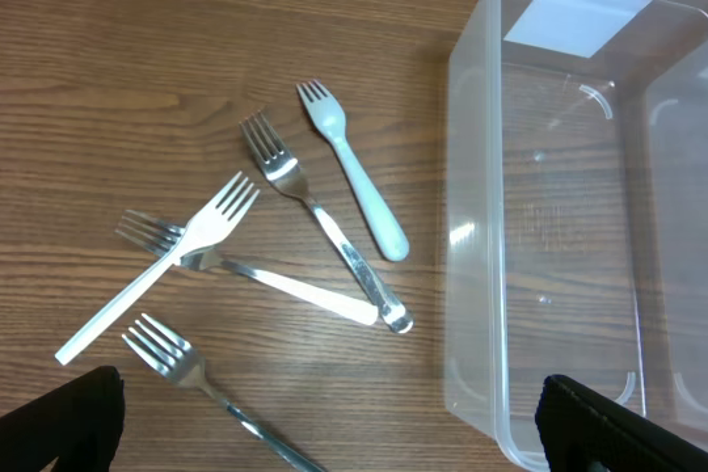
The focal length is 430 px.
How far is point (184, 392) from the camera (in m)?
0.277
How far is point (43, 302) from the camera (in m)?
0.277
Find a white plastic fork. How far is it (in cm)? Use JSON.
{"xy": [321, 104], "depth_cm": 32.9}
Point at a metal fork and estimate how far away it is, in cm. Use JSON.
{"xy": [277, 163], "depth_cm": 31.6}
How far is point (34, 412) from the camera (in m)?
0.070
